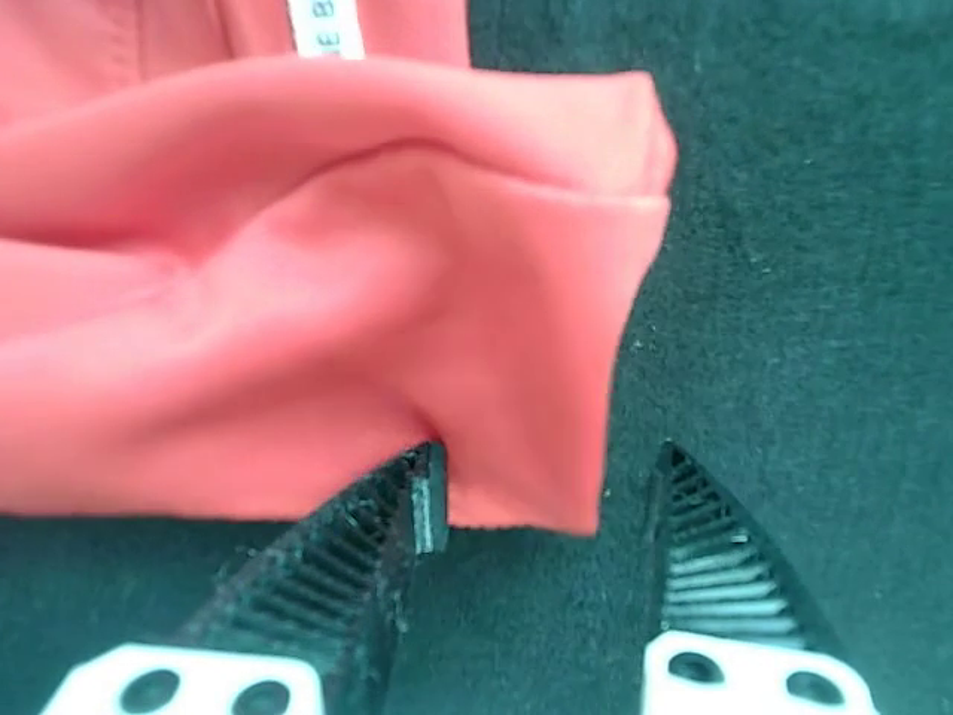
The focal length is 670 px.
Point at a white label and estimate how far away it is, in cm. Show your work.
Position in the image: (329, 27)
Edges: (292, 29), (361, 29)
Size in the image = 361 − 292 = 69 px
Real size ≈ 1.1 cm
Distance = focal length × real size / size in the image = 670 × 1.1 / 69 = 10.7 cm
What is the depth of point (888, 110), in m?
0.125
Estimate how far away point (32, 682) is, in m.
0.168
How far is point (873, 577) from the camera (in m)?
0.157
